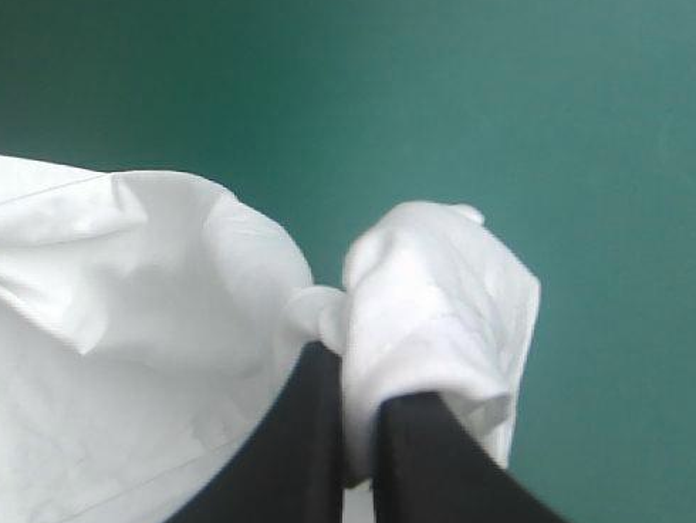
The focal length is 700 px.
The point at (531, 353) sits 417 mm from the camera.
The distance from the camera to the point at (632, 54) is 475 mm.
A string stretched from the point at (385, 368) to the point at (615, 33) would measure 451 mm.
From the lens, the point at (267, 91) is about 480 mm away.
